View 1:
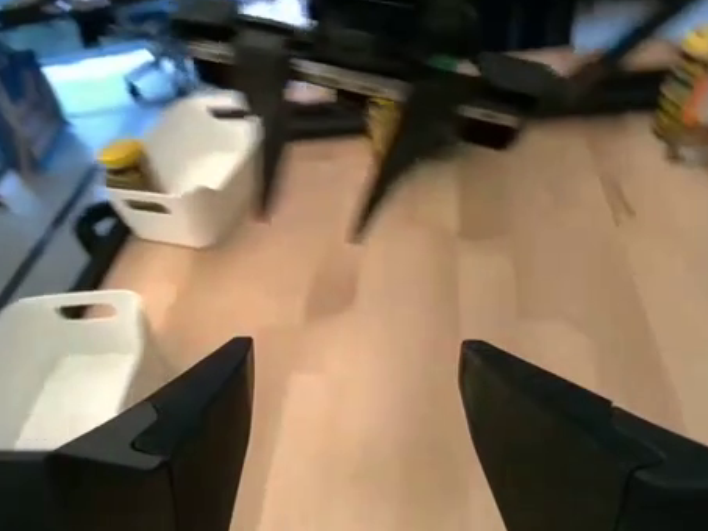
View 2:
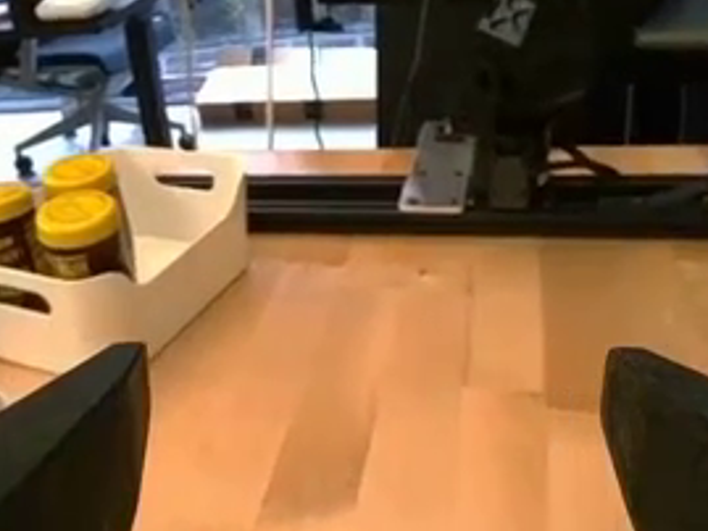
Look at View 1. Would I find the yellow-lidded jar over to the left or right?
Left
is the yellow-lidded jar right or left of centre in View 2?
Left
